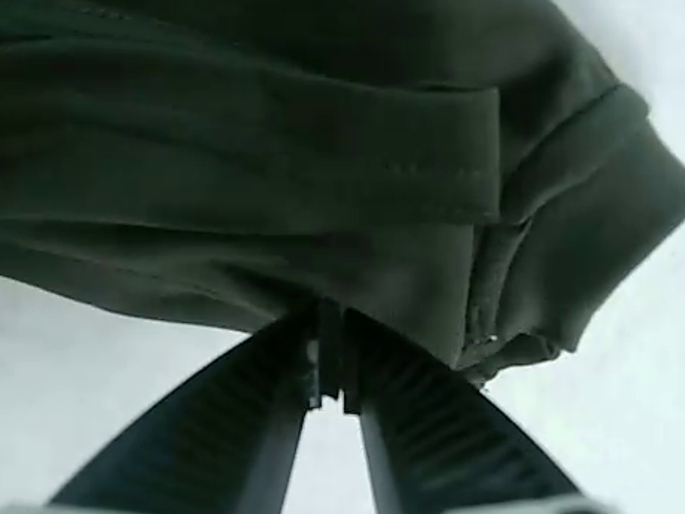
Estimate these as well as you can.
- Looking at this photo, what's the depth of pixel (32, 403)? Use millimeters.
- ~194 mm
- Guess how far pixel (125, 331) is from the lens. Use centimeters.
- ~18.0 cm
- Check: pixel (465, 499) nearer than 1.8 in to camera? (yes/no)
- No
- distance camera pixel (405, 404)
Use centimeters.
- ~10.4 cm
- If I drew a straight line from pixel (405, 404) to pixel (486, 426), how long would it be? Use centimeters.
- ~1.3 cm
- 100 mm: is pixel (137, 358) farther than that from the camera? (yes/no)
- Yes
